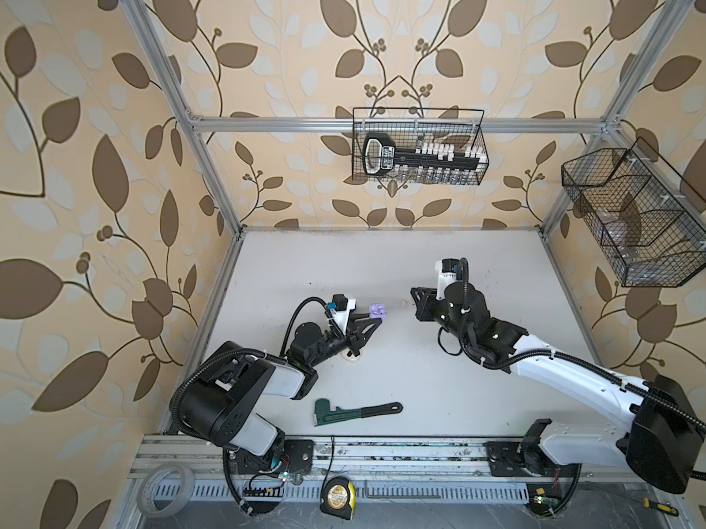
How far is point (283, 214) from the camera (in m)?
1.209
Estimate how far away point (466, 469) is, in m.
0.741
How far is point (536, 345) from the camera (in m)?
0.545
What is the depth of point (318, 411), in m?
0.805
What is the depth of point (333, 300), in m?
0.736
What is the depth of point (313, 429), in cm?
79.9
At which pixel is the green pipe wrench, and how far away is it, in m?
(322, 415), 0.800 m
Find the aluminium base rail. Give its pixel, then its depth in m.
(371, 471), 0.739 m
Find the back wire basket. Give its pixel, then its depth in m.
(415, 147), 0.826 m
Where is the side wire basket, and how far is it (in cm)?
(627, 207), 82.7 cm
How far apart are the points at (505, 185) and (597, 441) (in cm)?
80.9
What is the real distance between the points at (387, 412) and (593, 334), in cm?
69.0
